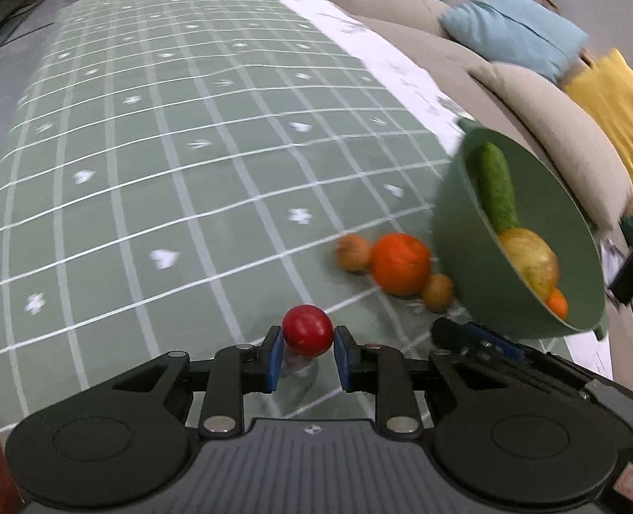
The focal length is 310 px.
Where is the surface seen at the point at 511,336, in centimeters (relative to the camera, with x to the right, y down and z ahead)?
(15.4, 6.2, 20.4)

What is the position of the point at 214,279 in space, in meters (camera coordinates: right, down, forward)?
(-0.063, 0.014, 0.184)

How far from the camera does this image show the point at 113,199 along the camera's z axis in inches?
7.35

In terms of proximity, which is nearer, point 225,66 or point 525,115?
point 225,66

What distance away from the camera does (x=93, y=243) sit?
0.551 ft

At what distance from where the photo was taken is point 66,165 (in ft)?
0.610

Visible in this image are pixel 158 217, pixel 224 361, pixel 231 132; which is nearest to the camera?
pixel 224 361

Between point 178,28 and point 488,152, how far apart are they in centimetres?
44.2

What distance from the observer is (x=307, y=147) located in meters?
0.264

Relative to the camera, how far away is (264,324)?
18.0 cm

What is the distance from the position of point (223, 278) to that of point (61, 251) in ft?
0.390

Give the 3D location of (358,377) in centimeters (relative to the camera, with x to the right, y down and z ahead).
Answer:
(1.4, 4.1, 10.1)

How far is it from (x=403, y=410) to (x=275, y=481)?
35mm

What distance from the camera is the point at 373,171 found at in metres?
0.274

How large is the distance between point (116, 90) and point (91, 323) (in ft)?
0.804

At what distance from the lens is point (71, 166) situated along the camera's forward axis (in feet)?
0.613

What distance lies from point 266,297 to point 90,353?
0.381 feet

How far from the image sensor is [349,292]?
0.680 feet

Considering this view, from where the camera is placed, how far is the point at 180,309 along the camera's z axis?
16.9 cm

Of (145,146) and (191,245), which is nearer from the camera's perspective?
(191,245)

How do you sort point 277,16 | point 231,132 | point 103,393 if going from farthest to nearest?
point 277,16 → point 231,132 → point 103,393

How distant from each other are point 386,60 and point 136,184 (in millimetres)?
443

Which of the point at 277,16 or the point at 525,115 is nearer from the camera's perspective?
the point at 277,16
